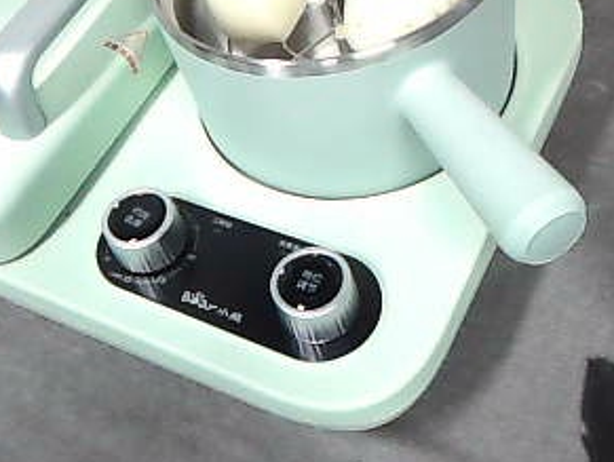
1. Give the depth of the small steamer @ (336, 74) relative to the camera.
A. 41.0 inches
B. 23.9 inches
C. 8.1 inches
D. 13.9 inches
D
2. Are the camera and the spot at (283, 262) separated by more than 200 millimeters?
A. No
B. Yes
B
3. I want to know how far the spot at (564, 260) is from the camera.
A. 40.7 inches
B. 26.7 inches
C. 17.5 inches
C
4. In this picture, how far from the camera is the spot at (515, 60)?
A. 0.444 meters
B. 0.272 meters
A
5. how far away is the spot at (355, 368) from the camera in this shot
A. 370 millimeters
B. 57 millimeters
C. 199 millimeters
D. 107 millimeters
A
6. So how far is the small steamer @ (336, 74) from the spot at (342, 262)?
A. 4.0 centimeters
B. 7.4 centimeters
B
